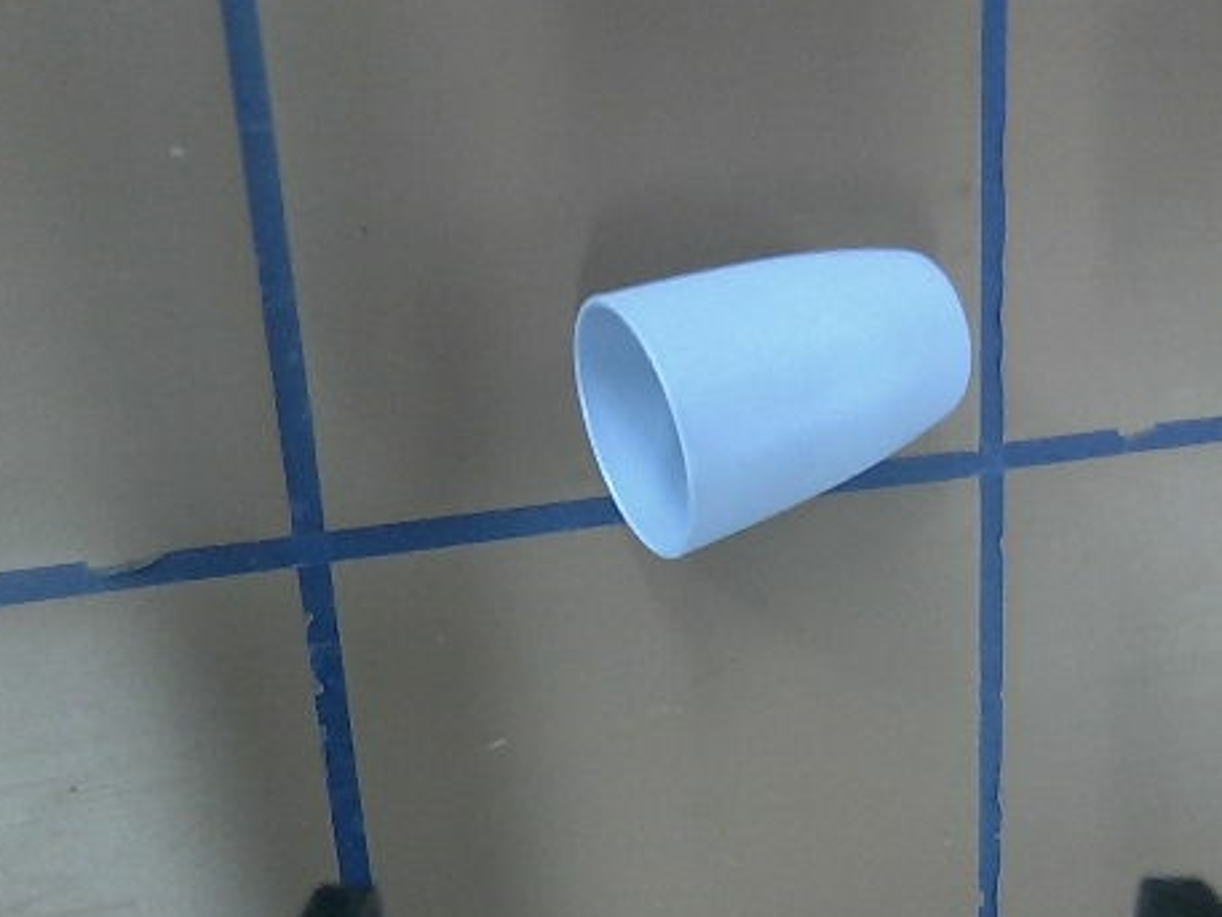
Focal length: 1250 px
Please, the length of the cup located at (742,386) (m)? 0.119 m.
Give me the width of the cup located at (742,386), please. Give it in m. 0.070 m.
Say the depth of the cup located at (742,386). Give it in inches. 13.4 in.
